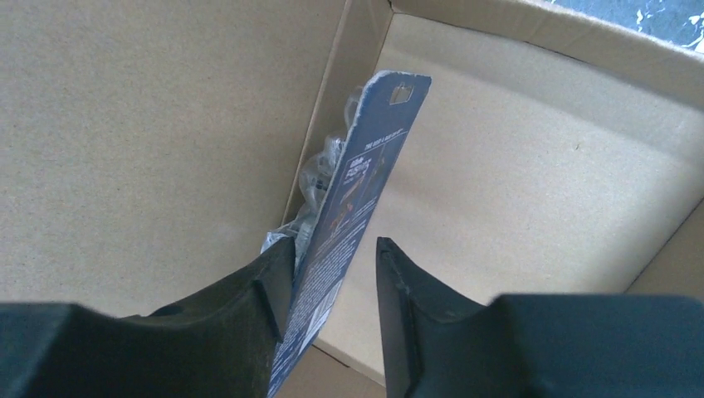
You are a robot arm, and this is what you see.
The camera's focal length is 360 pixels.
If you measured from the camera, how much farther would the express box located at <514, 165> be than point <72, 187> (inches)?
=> 4
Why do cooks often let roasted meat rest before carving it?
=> Resting helps the meat hold on to its juices when it is cut.
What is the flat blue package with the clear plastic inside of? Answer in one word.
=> Box
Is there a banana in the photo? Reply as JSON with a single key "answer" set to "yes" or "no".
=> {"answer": "no"}
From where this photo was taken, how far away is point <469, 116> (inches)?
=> 8
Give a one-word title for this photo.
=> Unpacking
